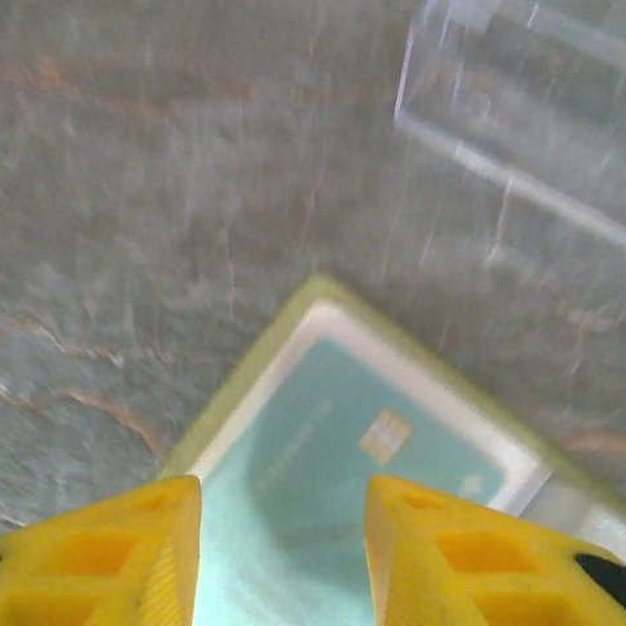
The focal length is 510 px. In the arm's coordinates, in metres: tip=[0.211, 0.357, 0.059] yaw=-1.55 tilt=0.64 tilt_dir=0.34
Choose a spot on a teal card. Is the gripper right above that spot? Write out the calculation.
Teal card: pixel (282, 561)
Going straight down, the gripper lands at: (314, 470)
Gap right in the picture ≈ -0.008 m
Gap up in the picture ≈ -0.022 m
Picture right, in the arm's axes = (cos(yaw), sin(yaw)) = (cos(-1.55), sin(-1.55)) = (0.021, -1.000)
Picture up, in the arm's axes = (-sin(yaw), cos(yaw)) = (1.000, 0.021)
Move = gap right × picture right + gap up × picture up = -0.008 × (0.021, -1.000) + (-0.022) × (1.000, 0.021) = (-0.022, 0.008) m
Target = tip + move = (0.211, 0.357) + (-0.022, 0.008) = (0.189, 0.365) m
Distance to move = √((-0.022)² + 0.008²) = 0.023 m
Lined up (within 0.02 m)? 0.023 ≥ 0.02, so no
